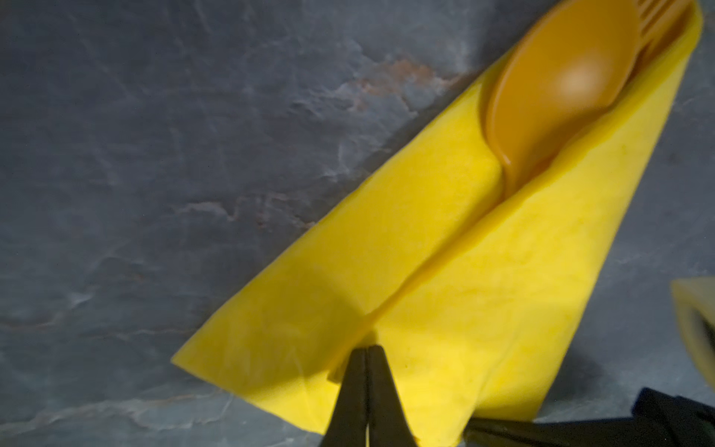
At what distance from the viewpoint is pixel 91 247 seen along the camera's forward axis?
0.222ft

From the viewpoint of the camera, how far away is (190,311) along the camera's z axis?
3.15 inches

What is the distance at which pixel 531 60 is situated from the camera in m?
0.075

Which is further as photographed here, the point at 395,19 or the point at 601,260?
the point at 601,260

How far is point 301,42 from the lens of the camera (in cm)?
6.5

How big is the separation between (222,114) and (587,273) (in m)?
0.149

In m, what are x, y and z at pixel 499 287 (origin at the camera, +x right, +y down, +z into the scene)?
(0.055, 0.025, 0.100)

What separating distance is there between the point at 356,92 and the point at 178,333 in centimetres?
9.0

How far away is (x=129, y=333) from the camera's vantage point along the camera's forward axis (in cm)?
7.8

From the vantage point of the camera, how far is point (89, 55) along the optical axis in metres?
0.056

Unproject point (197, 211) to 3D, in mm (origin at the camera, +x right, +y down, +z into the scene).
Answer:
(-47, -2, 72)

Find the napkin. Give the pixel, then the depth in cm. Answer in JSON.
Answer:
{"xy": [464, 290], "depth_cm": 9.7}

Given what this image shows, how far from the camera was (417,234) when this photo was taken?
0.088m

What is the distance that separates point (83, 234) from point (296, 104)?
65 millimetres

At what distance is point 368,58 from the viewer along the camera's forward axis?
7.0cm

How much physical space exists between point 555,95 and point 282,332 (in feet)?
0.381

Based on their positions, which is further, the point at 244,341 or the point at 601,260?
the point at 601,260
